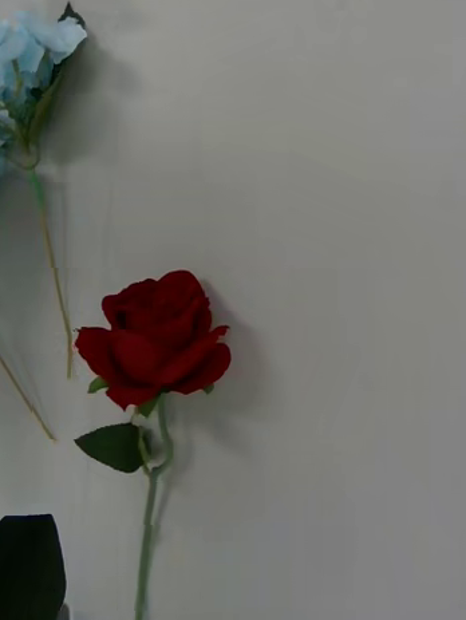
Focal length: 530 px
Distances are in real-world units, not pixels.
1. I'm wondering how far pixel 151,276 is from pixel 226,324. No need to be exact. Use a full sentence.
The distance separating pixel 226,324 and pixel 151,276 is roughly 7 centimetres.
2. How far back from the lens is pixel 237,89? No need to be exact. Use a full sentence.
Pixel 237,89 appears at a camera distance of 33 centimetres.
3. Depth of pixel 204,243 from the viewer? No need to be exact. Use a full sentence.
In this image, the depth of pixel 204,243 is roughly 36 centimetres.
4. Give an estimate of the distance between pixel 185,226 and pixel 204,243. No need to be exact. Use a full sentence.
The real-world distance between pixel 185,226 and pixel 204,243 is approximately 2 centimetres.
